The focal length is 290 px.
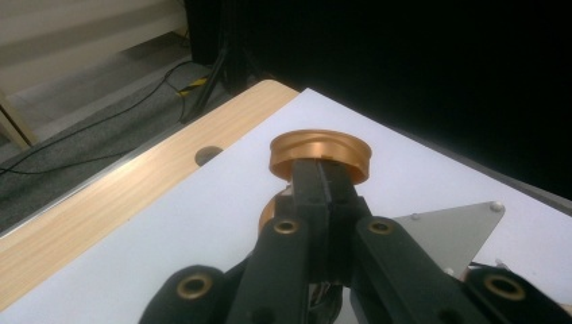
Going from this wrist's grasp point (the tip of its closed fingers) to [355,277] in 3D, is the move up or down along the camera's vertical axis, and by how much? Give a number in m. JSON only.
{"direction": "down", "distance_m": 0.023}

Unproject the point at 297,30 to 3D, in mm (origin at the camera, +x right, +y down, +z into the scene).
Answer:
(42, -488, 1082)

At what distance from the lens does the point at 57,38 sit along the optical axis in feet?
3.803

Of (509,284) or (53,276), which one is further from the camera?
(53,276)

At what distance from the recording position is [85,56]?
1276 millimetres

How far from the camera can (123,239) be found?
34.5 centimetres

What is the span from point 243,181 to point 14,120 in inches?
51.10

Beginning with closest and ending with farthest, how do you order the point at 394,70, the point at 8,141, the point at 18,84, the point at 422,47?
the point at 422,47 < the point at 394,70 < the point at 18,84 < the point at 8,141

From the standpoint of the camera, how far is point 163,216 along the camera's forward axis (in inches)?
14.58

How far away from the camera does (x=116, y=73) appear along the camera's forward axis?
65.80 inches

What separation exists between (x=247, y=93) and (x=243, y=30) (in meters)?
0.854

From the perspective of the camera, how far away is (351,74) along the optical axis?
1.017m

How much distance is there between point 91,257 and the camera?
32.7 cm

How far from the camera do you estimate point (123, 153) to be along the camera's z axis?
1.300 metres

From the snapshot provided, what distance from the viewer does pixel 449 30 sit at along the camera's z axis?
0.749 metres

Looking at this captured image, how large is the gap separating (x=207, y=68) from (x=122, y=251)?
65.15 inches

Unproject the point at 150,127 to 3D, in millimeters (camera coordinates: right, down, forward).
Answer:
(-662, -169, 1424)

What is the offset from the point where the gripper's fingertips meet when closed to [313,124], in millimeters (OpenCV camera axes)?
(39, -74, 410)

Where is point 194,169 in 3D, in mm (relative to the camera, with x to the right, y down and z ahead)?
(-141, 11, 454)

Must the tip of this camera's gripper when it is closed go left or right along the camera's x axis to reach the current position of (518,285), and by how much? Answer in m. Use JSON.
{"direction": "right", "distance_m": 0.035}

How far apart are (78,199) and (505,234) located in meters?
0.591

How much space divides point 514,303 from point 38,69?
5.090 ft

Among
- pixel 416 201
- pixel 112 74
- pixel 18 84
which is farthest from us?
pixel 112 74

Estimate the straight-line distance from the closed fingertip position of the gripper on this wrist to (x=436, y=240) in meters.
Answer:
0.104

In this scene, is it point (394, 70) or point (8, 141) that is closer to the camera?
point (394, 70)

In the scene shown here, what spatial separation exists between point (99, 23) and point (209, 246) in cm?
136.1

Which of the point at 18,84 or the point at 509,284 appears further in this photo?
the point at 18,84
